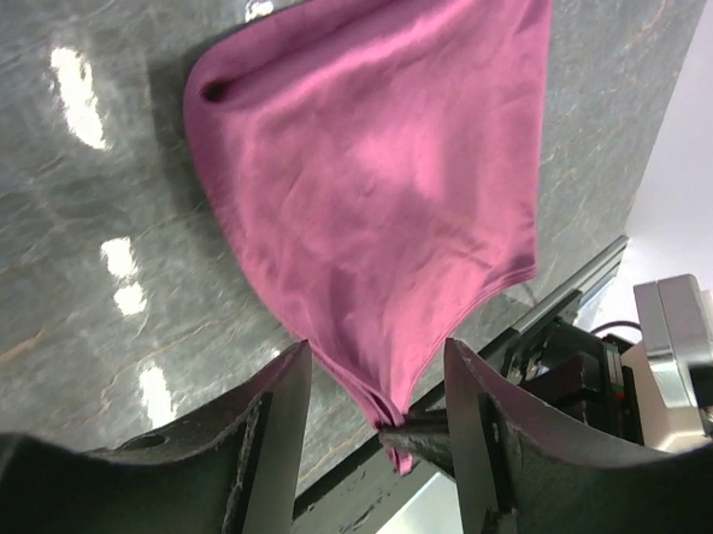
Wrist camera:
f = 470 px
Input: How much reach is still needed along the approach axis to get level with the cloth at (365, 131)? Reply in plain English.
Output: Ignoring sideways offset, the cloth at (365, 131) is ahead of the fingertips along the gripper's pointing direction by 11.4 cm.
